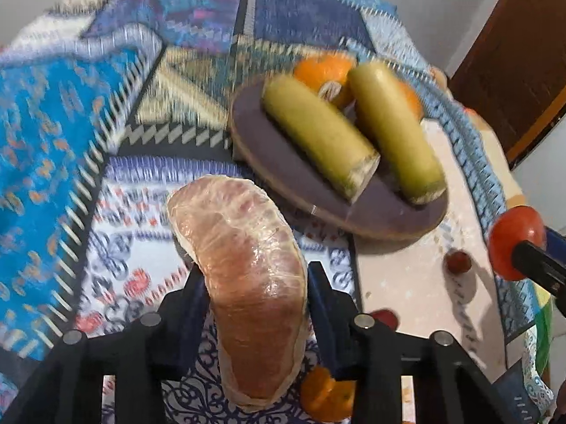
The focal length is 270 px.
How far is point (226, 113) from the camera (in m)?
0.215
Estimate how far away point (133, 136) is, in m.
0.182
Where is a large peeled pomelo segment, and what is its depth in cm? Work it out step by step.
Location: (246, 291)
Opposite edges: (210, 300), (306, 269)
Size in the image = √((306 − 210)² + (300 − 269)²) = 101 px
True size ≈ 4.1 cm
Depth = focal length × true size / size in the image = 270 × 4.1 / 101 = 11.0 cm
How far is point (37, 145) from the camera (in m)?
0.148
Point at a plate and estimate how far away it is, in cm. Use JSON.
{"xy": [295, 171], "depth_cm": 18.1}
